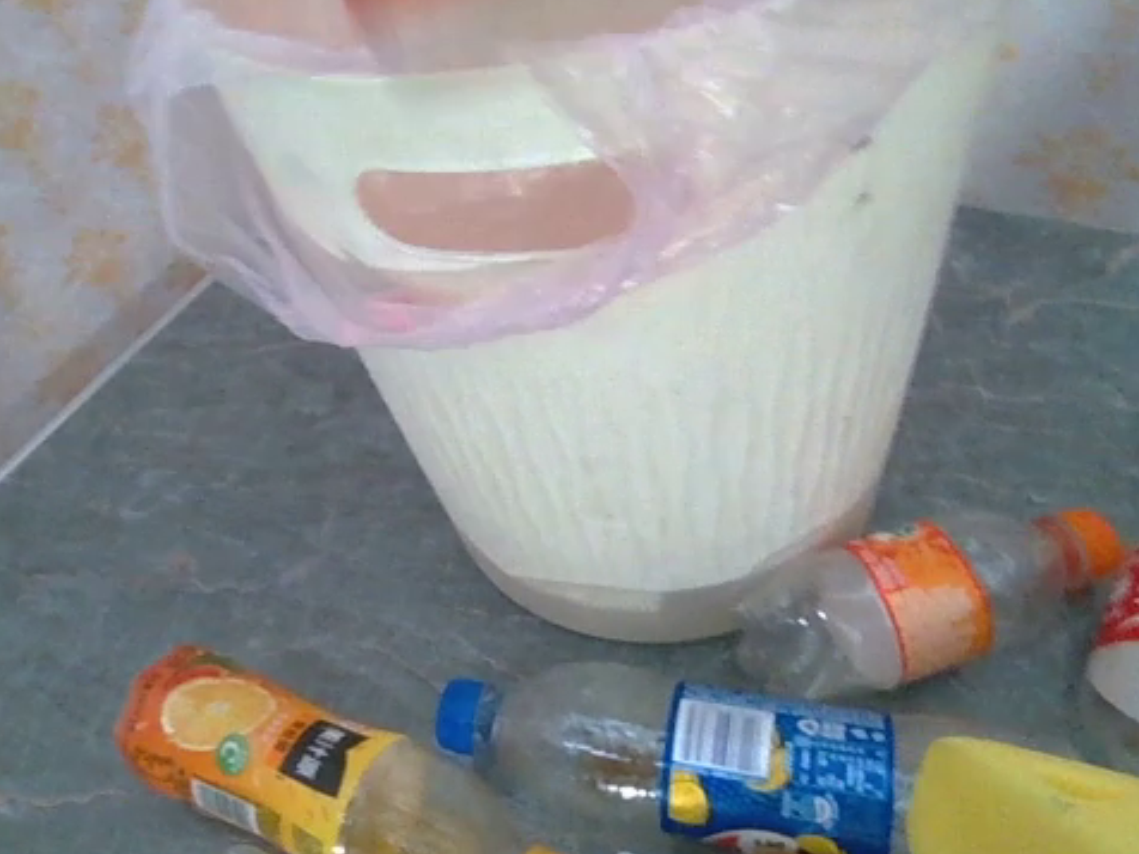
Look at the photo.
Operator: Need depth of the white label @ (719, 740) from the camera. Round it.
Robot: Estimated at 33 centimeters.
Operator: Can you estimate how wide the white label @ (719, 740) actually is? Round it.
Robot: The white label @ (719, 740): about 3 centimeters.
